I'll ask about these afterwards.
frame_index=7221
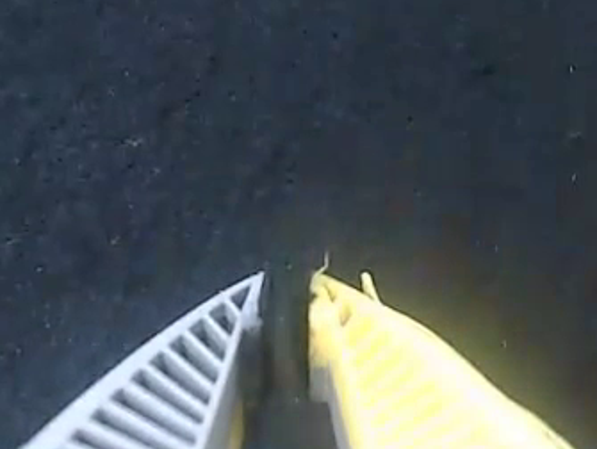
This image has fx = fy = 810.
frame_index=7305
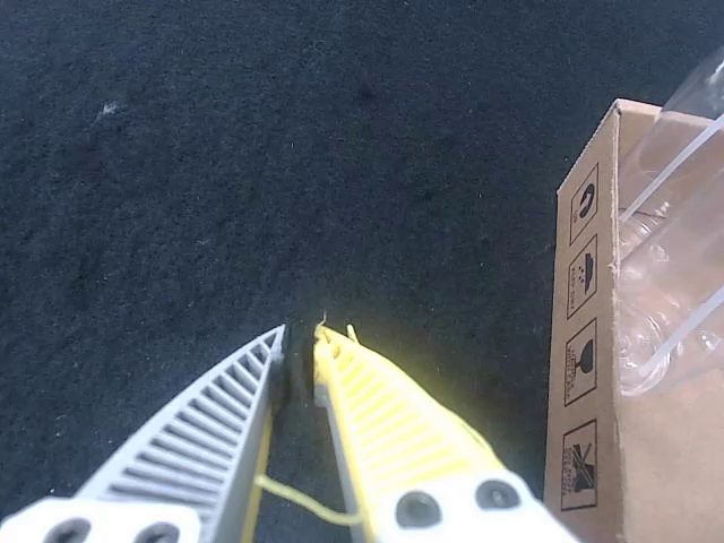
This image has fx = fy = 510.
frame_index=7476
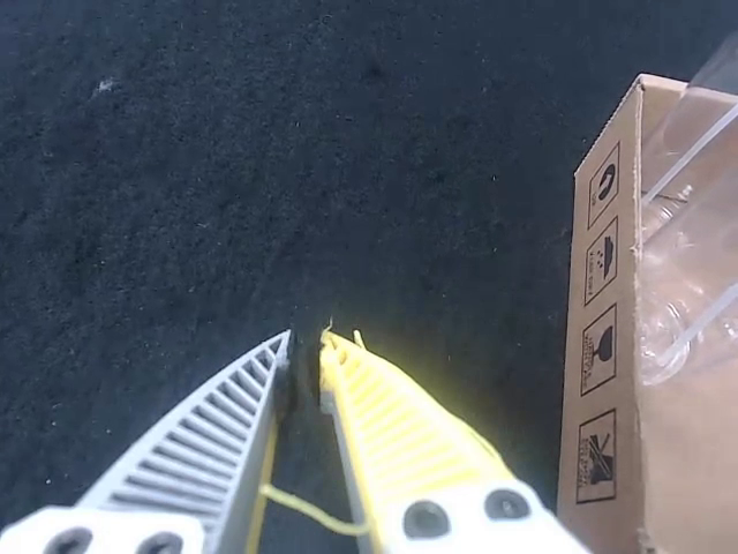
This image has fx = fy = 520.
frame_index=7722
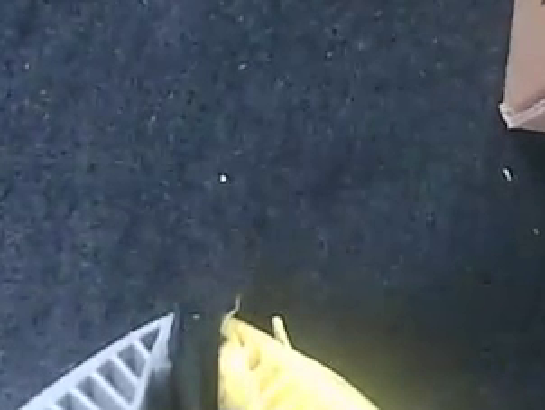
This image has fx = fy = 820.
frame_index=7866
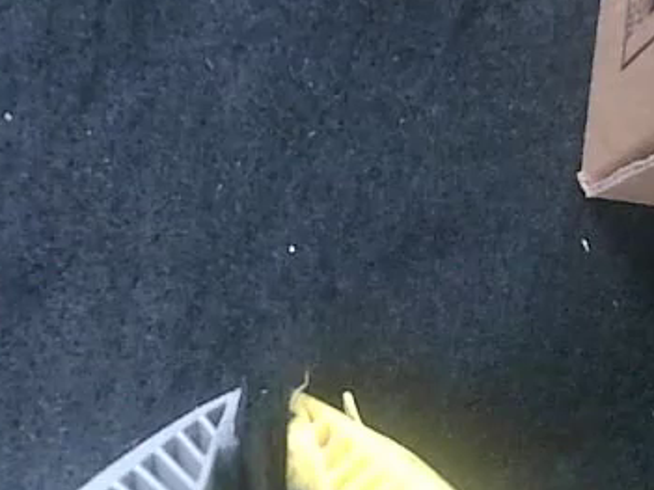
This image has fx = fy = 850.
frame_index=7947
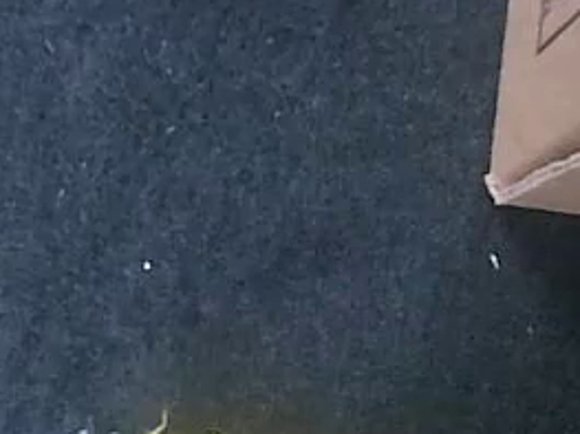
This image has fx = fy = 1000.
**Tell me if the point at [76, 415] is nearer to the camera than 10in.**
yes

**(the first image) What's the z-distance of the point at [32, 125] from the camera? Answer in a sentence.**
It's roughly 8.3in from the lens.

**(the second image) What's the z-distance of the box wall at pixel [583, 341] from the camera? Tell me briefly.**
About 6.5in from the camera.

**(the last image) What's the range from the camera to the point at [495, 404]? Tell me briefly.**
5.5in or so.

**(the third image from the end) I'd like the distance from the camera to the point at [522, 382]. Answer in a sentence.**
I'd estimate 5.4in.

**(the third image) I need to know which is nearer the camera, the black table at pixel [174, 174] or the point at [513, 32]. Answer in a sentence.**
It's the black table at pixel [174, 174].

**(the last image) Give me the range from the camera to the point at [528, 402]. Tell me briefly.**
Maybe 5.5in.

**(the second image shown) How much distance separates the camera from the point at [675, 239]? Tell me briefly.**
Around 8.4in.

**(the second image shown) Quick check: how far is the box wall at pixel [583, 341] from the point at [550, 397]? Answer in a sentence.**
I get 1.1in.

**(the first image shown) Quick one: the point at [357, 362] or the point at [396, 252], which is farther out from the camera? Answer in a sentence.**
The point at [396, 252] is the farther one.

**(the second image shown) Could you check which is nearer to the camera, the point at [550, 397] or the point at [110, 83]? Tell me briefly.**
The point at [550, 397], it seems.

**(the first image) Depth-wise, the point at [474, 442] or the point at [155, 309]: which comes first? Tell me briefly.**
The point at [474, 442].

